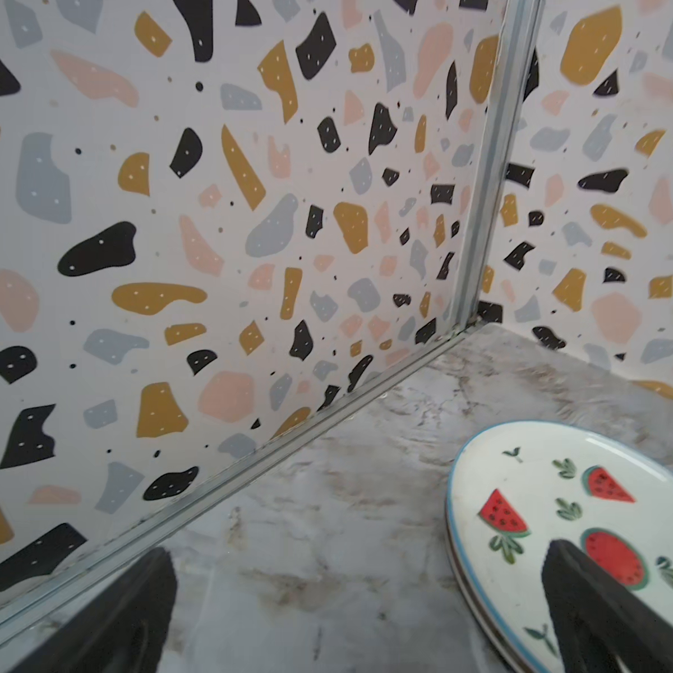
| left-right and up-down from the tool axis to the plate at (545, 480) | 0.144 m to the right, then 0.125 m down |
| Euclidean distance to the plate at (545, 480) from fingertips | 0.244 m |
